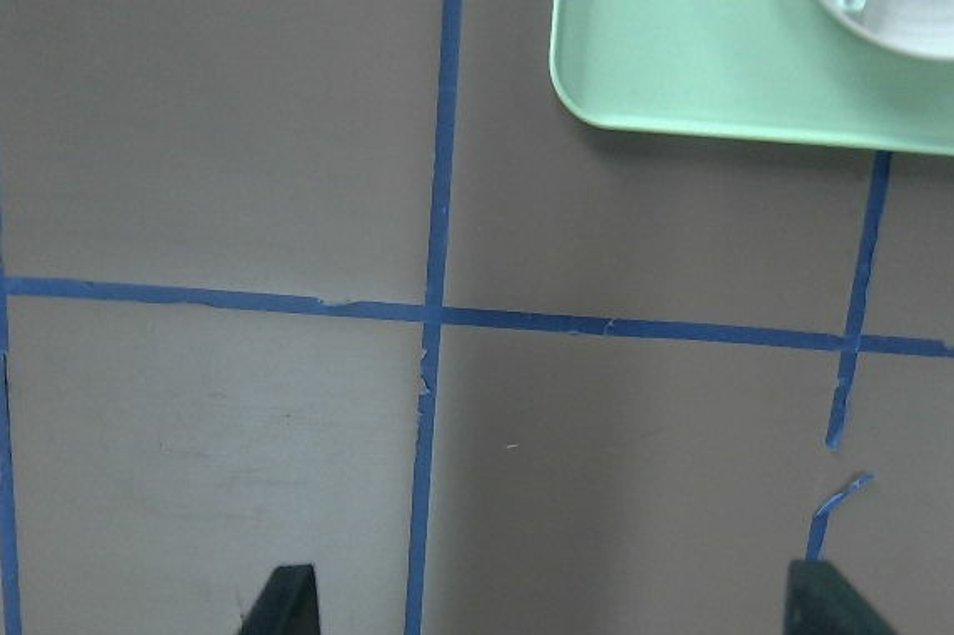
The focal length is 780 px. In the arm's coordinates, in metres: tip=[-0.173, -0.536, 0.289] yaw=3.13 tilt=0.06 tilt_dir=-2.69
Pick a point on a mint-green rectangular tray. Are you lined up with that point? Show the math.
Mint-green rectangular tray: at (771, 70)
Where the gripper would land: (499, 374)
Error right in the picture ≈ 0.147 m
Error up in the picture ≈ 0.161 m
Picture right, in the arm's axes = (cos(yaw), sin(yaw)) = (cos(3.13), sin(3.13)) = (-1.000, 0.012)
Picture up, in the arm's axes = (-sin(yaw), cos(yaw)) = (-0.012, -1.000)
Move = error right × picture right + error up × picture up = 0.147 × (-1.000, 0.012) + 0.161 × (-0.012, -1.000) = (-0.149, -0.159) m
Goal = tip + move = (-0.173, -0.536) + (-0.149, -0.159) = (-0.322, -0.695) m
Distance to move = √((-0.149)² + (-0.159)²) = 0.218 m
Lined up (within 0.02 m)? 0.218 ≥ 0.02, so no
